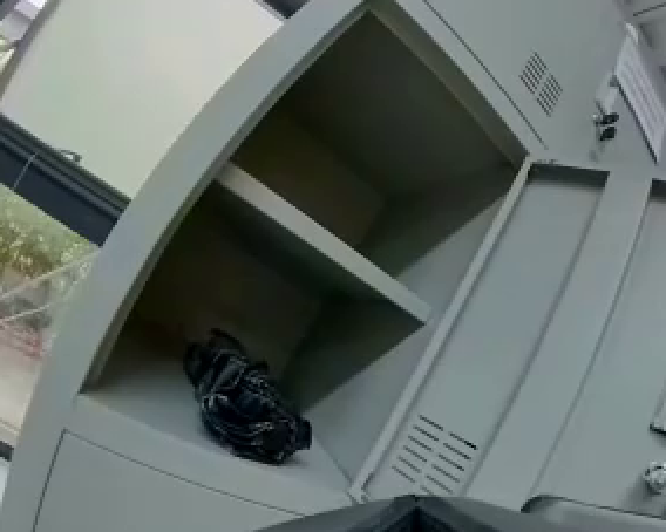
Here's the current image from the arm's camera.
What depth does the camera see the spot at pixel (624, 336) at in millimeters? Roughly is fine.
228

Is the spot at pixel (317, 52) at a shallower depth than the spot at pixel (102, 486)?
no

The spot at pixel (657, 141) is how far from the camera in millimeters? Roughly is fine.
522

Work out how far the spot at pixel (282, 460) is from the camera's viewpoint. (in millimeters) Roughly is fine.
292

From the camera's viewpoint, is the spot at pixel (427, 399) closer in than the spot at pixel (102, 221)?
yes

